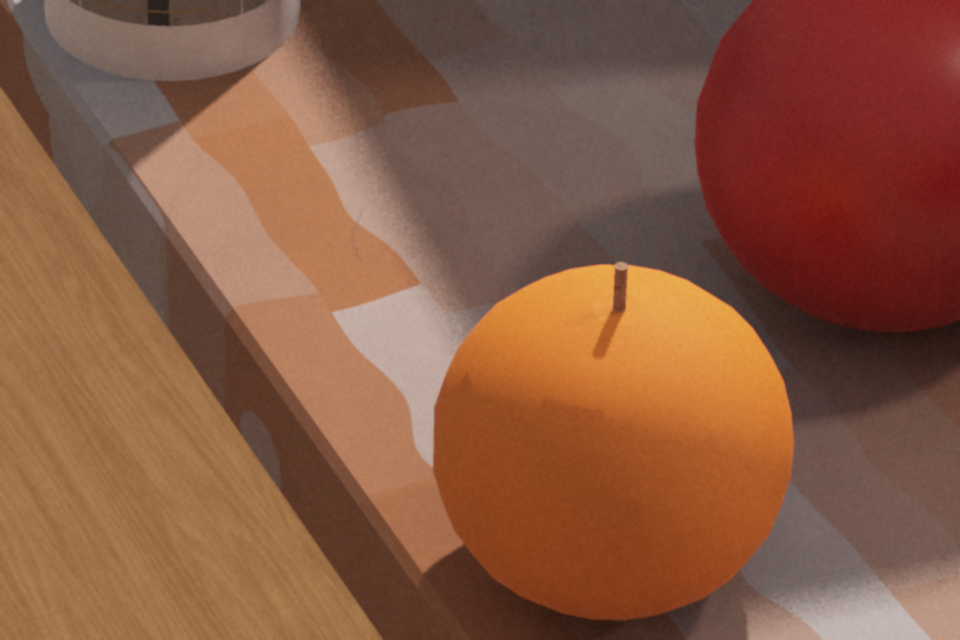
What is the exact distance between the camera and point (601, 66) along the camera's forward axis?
3.387 feet

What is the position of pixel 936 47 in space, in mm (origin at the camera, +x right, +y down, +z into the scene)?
(93, -55, 908)

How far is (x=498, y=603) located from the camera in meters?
0.880

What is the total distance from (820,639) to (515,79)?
0.202 m

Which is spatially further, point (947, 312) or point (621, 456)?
point (947, 312)

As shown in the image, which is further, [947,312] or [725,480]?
[947,312]

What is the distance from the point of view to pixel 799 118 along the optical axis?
909 mm

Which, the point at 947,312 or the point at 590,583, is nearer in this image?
the point at 590,583

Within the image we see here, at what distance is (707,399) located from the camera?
841mm

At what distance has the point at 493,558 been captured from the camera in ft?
2.806

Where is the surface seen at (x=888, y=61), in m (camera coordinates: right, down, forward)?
(0.083, -0.052, 0.907)

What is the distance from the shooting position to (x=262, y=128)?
1009mm

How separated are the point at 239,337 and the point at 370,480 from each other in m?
0.057

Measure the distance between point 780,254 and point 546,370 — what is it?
97mm

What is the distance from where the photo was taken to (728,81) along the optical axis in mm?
926

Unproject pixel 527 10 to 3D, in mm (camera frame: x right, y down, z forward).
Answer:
(11, -73, 1050)

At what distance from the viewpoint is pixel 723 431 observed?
2.759ft

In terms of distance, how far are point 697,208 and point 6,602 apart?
1.217 m

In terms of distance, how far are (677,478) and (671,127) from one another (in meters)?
0.191

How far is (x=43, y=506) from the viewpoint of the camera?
87.45 inches

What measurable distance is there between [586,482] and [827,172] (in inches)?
4.17
